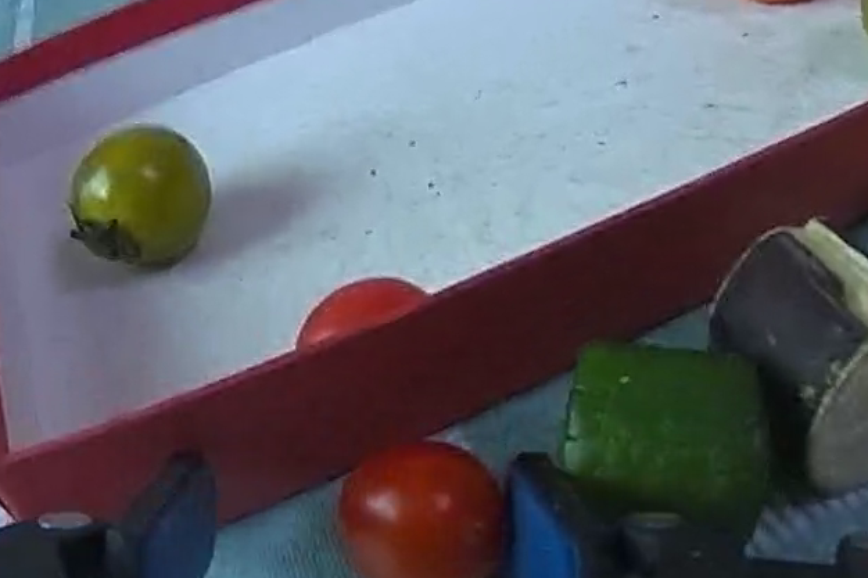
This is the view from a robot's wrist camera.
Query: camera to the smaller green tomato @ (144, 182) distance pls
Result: 23.6 cm.
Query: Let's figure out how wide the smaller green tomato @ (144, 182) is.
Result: 3.4 cm.
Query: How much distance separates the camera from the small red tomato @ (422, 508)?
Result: 13.8 cm.
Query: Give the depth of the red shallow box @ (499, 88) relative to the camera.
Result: 28.3 cm.
